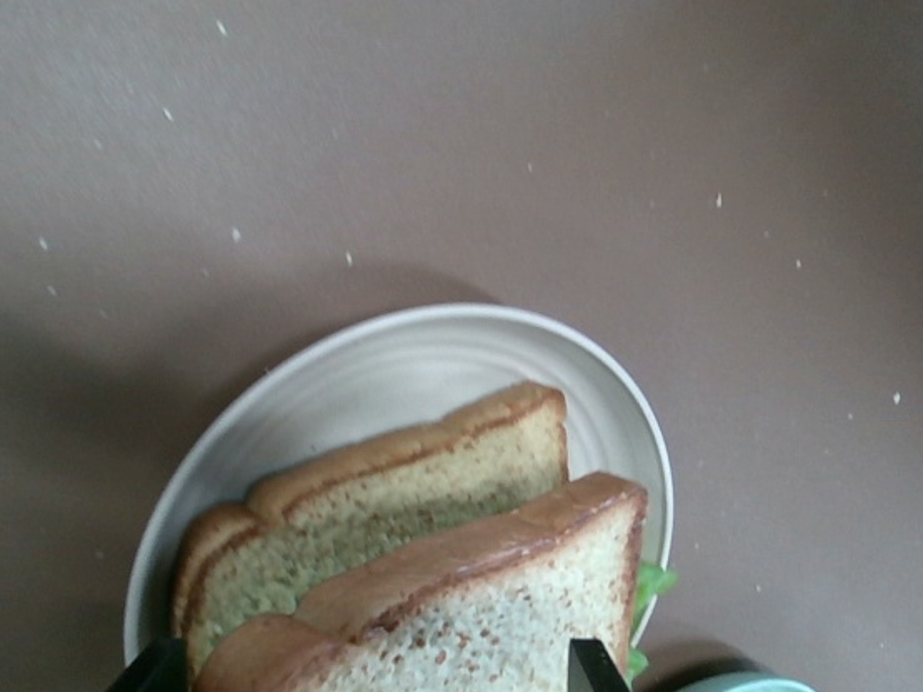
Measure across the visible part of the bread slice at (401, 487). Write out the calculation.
Actual size ≈ 14.2 cm
Opposite edges: (172, 606), (564, 403)
Apparent size = √((564 − 172)² + (606 − 403)²) = 441 px
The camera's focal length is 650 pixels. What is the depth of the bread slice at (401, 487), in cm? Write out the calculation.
Depth = focal length × actual size ÷ apparent size = 650 × 14.2 ÷ 441 = 20.9 cm
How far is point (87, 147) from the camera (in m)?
0.168
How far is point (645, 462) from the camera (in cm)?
25.4
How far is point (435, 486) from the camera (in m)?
0.211
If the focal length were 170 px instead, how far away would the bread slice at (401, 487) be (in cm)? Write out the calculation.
Depth = focal length × actual size ÷ apparent size = 170 × 14.2 ÷ 441 = 5.5 cm
